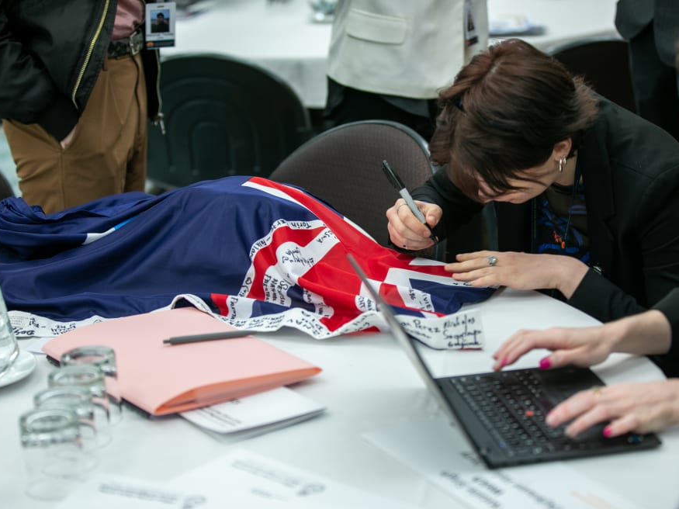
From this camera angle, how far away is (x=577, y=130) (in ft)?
5.00

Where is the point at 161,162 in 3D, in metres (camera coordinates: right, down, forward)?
(-0.71, -0.37, 3.31)

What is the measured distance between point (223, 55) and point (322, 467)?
7.32ft

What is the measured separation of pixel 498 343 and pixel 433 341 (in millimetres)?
110

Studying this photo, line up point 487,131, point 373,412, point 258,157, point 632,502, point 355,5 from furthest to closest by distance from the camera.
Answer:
1. point 258,157
2. point 355,5
3. point 487,131
4. point 373,412
5. point 632,502

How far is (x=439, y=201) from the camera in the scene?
1845mm

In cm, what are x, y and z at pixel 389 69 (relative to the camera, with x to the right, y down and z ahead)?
(15, -57, 255)

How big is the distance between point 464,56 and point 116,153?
1.12 meters

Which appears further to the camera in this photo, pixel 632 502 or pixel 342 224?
pixel 342 224

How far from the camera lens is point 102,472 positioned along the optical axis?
100cm

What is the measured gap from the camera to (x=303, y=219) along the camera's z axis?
1.64 meters

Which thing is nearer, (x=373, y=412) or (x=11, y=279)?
(x=373, y=412)

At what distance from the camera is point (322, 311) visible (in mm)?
1485

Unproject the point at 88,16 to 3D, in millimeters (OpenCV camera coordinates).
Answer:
(-648, -613, 2128)

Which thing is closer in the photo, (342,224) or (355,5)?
(342,224)

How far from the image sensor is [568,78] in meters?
1.52

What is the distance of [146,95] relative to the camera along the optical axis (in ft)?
8.21

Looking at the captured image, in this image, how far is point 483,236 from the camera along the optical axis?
3.30 m

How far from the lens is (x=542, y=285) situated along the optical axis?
1.52 m

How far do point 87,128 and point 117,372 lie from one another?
125 cm

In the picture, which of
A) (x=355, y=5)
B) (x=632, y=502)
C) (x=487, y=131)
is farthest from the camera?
(x=355, y=5)

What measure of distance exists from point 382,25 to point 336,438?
5.76 feet

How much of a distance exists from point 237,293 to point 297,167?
2.20 ft
